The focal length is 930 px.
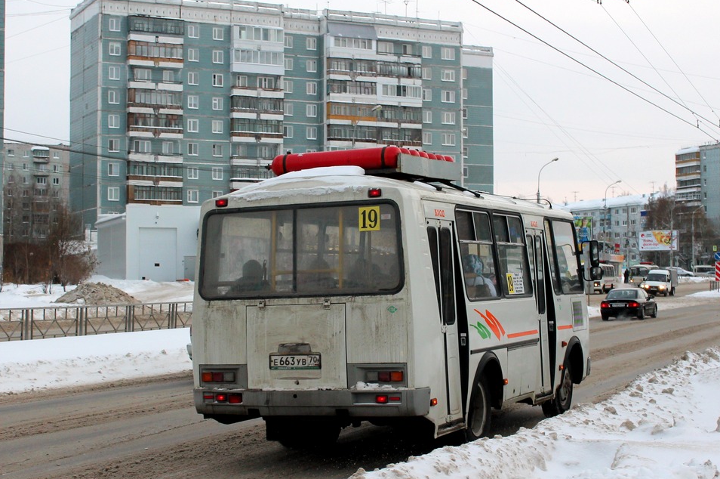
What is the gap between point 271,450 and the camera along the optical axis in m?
9.78

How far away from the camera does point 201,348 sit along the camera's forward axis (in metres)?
8.90

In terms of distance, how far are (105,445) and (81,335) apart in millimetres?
17137

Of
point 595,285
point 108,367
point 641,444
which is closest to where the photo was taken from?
point 641,444

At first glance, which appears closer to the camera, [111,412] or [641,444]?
[641,444]

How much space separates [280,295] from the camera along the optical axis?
8.65 metres

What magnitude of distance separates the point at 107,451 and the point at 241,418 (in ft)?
5.55

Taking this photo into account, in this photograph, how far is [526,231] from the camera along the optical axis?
1123cm

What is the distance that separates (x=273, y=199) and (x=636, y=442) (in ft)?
13.0

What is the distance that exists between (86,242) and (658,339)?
60762 millimetres

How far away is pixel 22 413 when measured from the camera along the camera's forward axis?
12.9 metres

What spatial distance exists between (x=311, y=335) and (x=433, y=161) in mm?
2507

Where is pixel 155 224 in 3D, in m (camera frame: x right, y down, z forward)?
(-15.03, -1.09, 69.13)

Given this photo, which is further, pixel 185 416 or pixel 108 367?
pixel 108 367

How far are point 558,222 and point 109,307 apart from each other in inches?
838

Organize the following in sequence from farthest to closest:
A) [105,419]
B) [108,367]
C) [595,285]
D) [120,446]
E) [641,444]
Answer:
[595,285] > [108,367] > [105,419] > [120,446] > [641,444]

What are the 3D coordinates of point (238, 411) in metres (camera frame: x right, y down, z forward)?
(-1.11, 1.58, 8.68)

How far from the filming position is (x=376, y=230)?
8484mm

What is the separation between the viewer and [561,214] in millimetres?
12718

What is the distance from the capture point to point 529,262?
36.6 ft

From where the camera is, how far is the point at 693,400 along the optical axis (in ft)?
38.7

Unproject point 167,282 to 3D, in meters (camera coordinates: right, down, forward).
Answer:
(-13.73, 3.03, 67.17)
